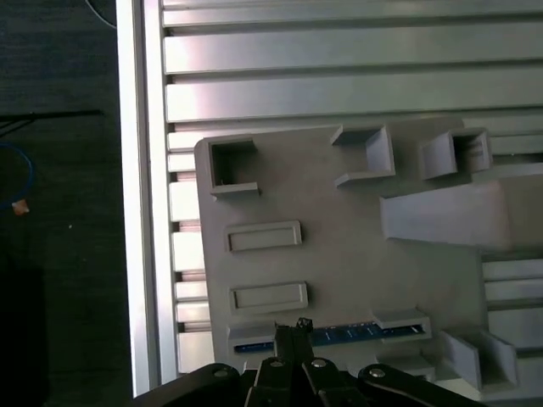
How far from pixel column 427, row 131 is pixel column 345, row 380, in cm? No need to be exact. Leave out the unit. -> 23
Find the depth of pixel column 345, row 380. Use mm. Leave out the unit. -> 100
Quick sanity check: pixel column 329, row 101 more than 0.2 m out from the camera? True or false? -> True
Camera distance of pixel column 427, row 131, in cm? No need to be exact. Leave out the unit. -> 27
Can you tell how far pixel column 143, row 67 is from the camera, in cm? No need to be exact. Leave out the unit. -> 27
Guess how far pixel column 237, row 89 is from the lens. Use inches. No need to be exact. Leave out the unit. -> 11
